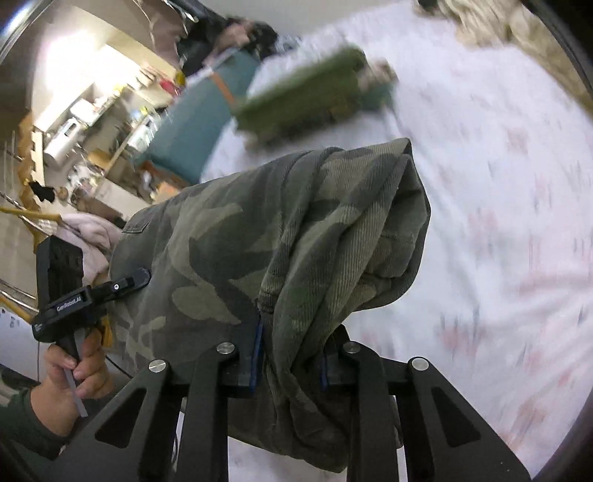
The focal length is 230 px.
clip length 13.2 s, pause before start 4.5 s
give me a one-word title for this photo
laundry
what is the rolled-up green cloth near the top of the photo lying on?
a white patterned sheet
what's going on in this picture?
a black gripper is holding a bunched-up camouflage garment over a white patterned sheet, with a hand holding a black device at the left and a cluttered room behind.
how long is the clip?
the clip is 13.2 s long.
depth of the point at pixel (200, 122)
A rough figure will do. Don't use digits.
twenty-four inches
